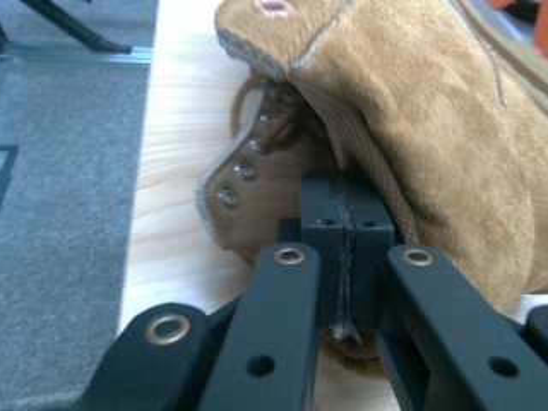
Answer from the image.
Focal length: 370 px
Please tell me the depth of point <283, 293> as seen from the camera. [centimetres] Maybe 6.6 cm.
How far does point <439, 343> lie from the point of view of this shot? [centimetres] 5.4 cm.
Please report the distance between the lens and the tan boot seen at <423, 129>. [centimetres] That's 8.7 cm.
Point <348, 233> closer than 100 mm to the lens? Yep
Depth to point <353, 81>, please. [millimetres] The depth is 86 mm.
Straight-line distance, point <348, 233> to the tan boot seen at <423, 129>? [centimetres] Approximately 3.1 cm.
